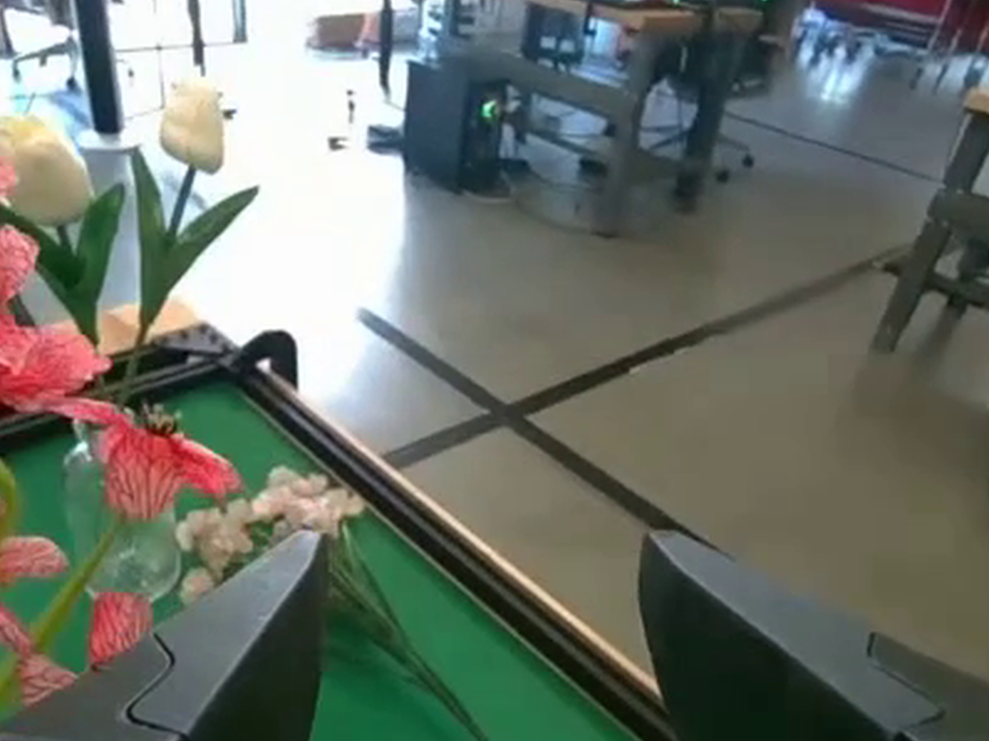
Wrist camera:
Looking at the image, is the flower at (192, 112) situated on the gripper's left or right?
The flower at (192, 112)? left.

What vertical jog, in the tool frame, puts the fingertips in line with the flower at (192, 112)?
The gripper should go 2.5 inches up.

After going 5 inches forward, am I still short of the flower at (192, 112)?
yes

